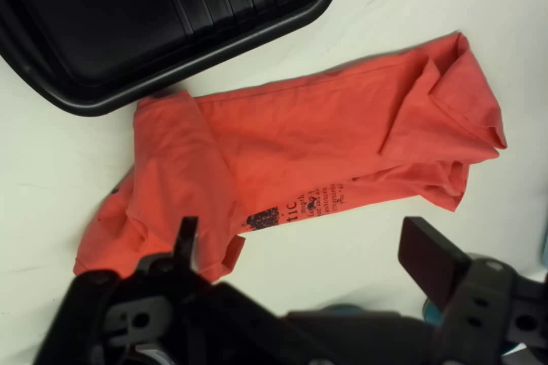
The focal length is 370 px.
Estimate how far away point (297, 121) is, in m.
0.340
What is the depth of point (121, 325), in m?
0.110
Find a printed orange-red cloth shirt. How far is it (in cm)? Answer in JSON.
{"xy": [287, 151], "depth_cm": 34.1}
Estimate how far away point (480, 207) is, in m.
0.465
